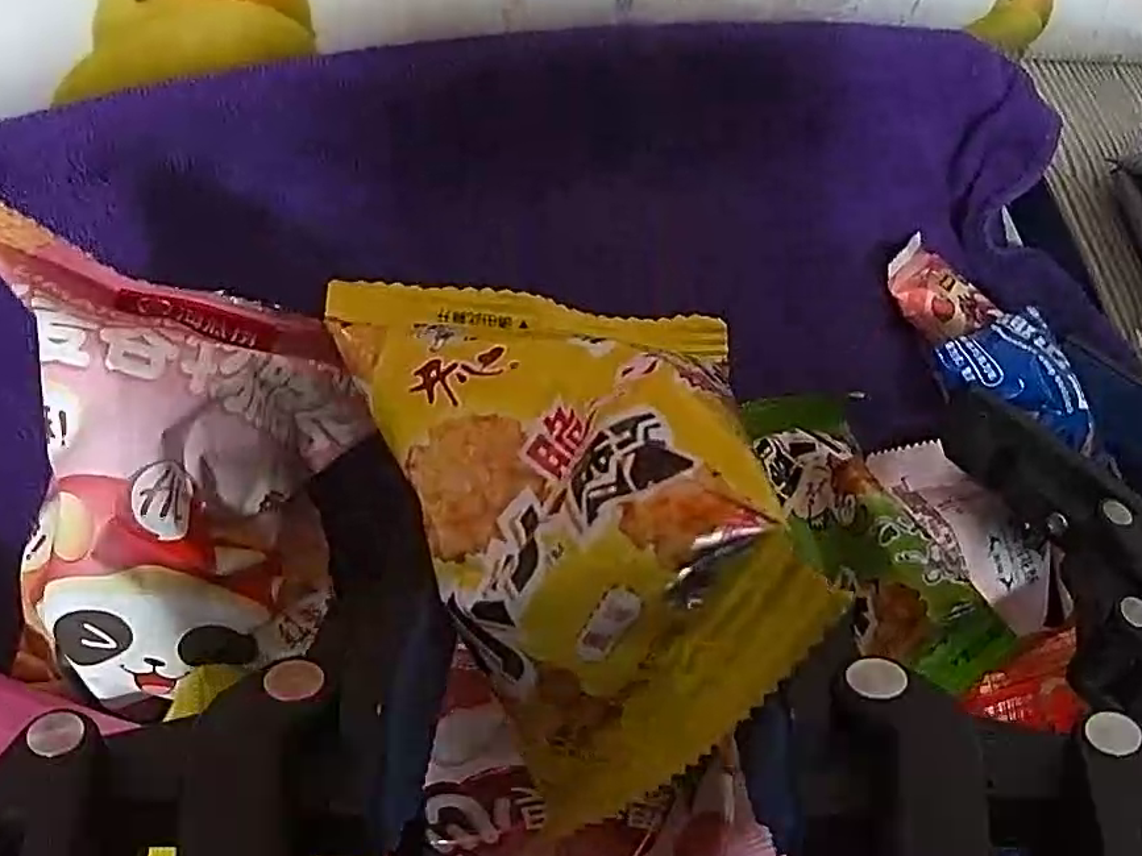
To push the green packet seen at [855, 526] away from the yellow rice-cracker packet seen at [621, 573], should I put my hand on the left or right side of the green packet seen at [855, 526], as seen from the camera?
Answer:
left
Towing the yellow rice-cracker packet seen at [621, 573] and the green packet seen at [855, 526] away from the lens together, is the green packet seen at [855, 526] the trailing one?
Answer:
no
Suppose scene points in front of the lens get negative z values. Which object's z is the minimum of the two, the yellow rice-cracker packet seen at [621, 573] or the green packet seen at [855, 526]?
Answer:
the green packet
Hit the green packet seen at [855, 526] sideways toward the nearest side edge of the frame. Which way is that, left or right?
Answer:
right
